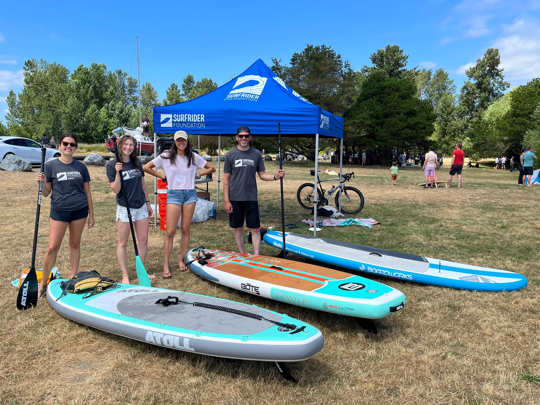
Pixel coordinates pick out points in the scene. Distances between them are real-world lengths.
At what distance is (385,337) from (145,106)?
68.6 meters

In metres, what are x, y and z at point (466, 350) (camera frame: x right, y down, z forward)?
(1.72, 1.29, 3.17)

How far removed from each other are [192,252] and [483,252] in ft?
15.5

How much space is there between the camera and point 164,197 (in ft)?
23.6

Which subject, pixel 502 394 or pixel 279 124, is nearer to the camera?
pixel 502 394

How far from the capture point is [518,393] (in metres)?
2.59

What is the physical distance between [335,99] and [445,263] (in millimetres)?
27322

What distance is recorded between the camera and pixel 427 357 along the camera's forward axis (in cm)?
305

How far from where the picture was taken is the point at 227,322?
9.82ft

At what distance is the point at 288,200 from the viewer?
11614 millimetres

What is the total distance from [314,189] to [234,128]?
185cm

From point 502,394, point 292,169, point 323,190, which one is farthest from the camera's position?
point 292,169

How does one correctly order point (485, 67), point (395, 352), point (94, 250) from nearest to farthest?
point (395, 352) → point (94, 250) → point (485, 67)

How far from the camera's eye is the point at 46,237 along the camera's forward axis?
22.4 ft

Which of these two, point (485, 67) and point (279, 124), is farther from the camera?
point (485, 67)

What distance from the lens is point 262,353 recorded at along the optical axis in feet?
8.64

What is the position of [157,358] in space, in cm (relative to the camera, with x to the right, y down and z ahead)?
(-93, 130, 305)

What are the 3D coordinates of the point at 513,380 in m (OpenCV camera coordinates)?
(1.83, 1.34, 2.73)

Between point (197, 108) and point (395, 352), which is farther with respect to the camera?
point (197, 108)

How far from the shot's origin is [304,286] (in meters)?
3.77

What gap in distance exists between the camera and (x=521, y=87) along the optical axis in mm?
38918

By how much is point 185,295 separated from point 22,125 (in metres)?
44.8

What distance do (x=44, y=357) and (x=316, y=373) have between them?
7.35 ft
